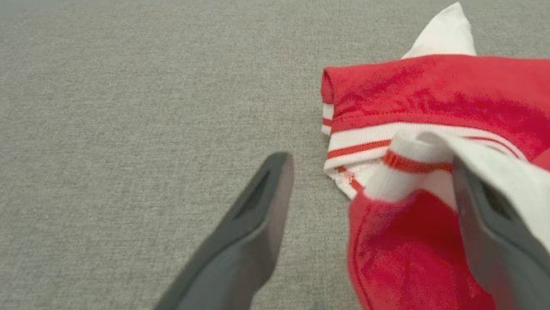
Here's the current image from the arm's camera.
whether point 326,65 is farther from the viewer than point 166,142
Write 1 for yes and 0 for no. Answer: 1
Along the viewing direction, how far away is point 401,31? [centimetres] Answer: It's about 27.8 centimeters away.
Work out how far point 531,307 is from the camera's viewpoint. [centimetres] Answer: The depth is 5.9 centimeters.
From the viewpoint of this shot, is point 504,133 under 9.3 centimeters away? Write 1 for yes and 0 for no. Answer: 0
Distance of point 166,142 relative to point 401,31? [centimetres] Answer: Estimated: 17.7 centimeters.
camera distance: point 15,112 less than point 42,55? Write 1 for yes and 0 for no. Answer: 1
